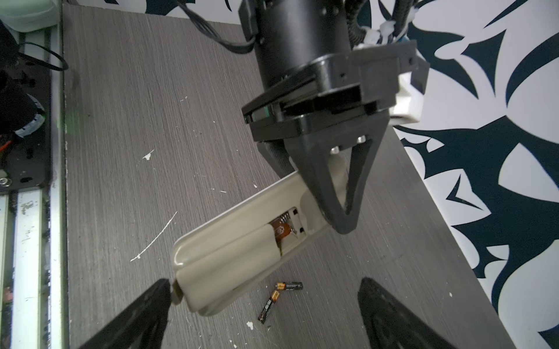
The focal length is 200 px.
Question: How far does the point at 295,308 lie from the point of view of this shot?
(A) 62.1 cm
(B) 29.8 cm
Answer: (B) 29.8 cm

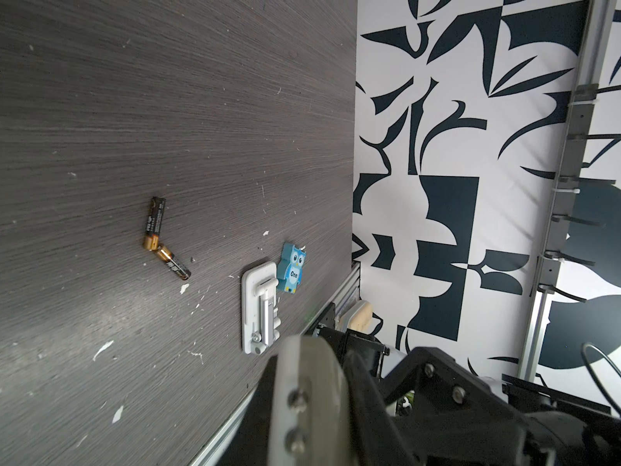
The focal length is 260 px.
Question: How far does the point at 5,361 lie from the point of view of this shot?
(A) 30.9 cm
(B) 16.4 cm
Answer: (B) 16.4 cm

